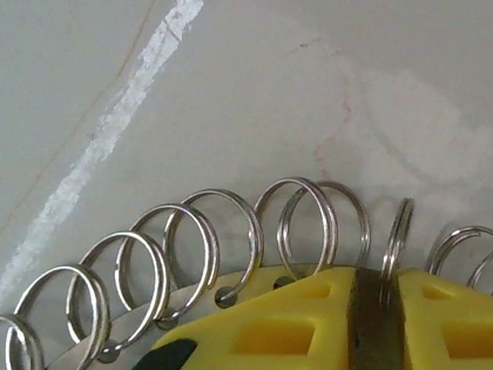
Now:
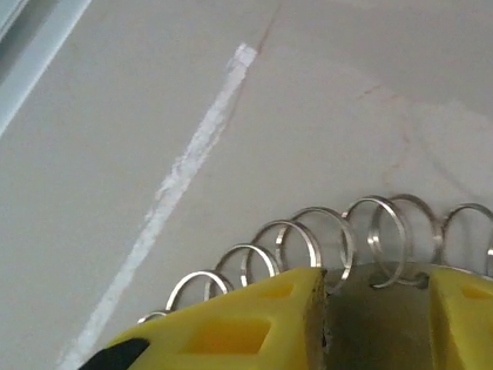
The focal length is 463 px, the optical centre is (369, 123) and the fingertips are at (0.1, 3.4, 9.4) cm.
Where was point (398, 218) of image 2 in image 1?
[323, 208]
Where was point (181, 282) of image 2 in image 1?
[38, 278]
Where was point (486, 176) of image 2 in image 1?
[433, 160]
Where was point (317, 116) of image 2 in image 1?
[236, 72]
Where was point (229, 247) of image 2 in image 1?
[105, 235]
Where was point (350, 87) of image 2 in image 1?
[283, 37]
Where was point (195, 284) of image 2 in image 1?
[56, 281]
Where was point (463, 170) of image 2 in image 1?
[408, 151]
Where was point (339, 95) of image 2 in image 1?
[268, 47]
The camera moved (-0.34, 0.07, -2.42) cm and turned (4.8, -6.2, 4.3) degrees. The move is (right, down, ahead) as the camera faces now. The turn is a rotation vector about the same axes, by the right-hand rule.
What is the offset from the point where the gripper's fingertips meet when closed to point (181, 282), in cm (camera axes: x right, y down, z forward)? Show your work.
Match in image 1: (38, 278)
Lens distortion: small
Corrected for the turn = (38, 278) rotated by (-4.8, 6.2, -4.3) degrees = (112, 332)
Disparity in x = 112 - 181 = -69 px
Pixels from centre = 112 - 369 = -257 px
Depth = (focal length * move right - pixels from centre * move ahead) / disparity = (463 * (-0.34) - (-257) * (-2.42)) / (-69) = (-157.42 - 621.94) / (-69) = -779.36 / (-69) = 11.3 cm
Right of the camera = (x - centre x) * depth / focal length = (181 - 369) * 11.3 / 463 = -4.6 cm
Down from the camera = (y - centre y) * depth / focal length = (282 - 123) * 11.3 / 463 = 3.9 cm
From the fingertips = (right, down, depth) - fingertips = (-4.6, 3.9, 11.3) - (0.1, 3.4, 9.4) = (-4.7, 0.5, 1.9) cm
If I closed now, would that point be between the fingertips? maybe
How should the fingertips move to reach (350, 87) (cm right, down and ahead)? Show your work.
Match in image 1: (283, 37)
Lens distortion: small
Corrected for the turn = (283, 37) rotated by (-4.8, 6.2, -4.3) degrees = (330, 82)
Disparity in x = 330 - 350 = -20 px
Pixels from centre = 330 - 369 = -39 px
Depth = (focal length * move right - pixels from centre * move ahead) / disparity = (463 * (-0.34) - (-39) * (-2.42)) / (-20) = (-157.42 - 94.38) / (-20) = -251.8 / (-20) = 12.6 cm
Right of the camera = (x - centre x) * depth / focal length = (350 - 369) * 12.6 / 463 = -0.5 cm
Down from the camera = (y - centre y) * depth / focal length = (87 - 123) * 12.6 / 463 = -1.0 cm
From the fingertips = (right, down, depth) - fingertips = (-0.5, -1.0, 12.6) - (0.1, 3.4, 9.4) = (-0.6, -4.4, 3.2) cm
If I closed now, would that point be between the fingertips? no
